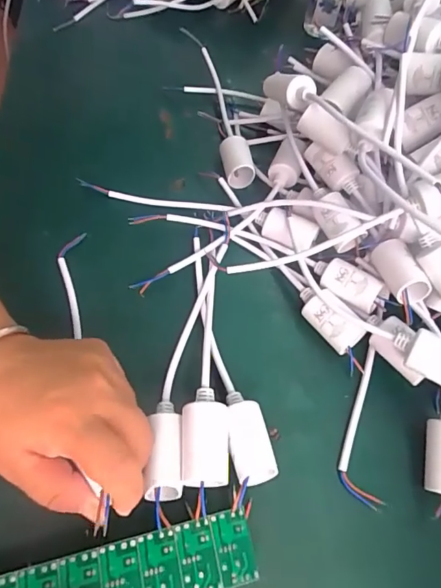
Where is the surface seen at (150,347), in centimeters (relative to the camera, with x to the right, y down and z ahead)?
(-5.5, 4.1, 35.5)

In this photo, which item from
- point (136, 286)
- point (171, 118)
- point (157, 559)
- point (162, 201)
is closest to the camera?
point (157, 559)

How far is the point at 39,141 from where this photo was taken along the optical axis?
1.413ft

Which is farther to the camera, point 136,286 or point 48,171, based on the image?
point 48,171

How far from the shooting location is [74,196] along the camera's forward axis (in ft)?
1.252

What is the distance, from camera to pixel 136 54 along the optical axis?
1.674 feet

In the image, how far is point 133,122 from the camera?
0.447 m

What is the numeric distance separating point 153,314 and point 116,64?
0.325 m

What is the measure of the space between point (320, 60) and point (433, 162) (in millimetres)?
175

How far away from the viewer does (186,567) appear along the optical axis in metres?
0.257

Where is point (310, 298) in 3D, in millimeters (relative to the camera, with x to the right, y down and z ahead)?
(68, 2, 339)

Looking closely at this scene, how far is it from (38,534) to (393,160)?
313 millimetres

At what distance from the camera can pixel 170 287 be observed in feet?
1.155

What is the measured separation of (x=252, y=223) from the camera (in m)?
0.376

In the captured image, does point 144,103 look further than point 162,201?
Yes

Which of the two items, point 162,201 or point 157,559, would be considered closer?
point 157,559

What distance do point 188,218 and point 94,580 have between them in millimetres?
251

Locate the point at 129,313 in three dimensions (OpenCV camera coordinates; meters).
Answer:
(-0.070, 0.014, 0.347)

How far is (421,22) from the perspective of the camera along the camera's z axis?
0.324 metres

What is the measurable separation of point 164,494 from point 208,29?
1.736 feet

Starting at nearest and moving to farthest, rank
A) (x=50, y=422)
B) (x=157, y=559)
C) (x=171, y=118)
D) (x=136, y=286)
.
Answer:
1. (x=50, y=422)
2. (x=157, y=559)
3. (x=136, y=286)
4. (x=171, y=118)

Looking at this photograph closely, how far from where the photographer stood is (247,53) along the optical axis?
56.7 cm
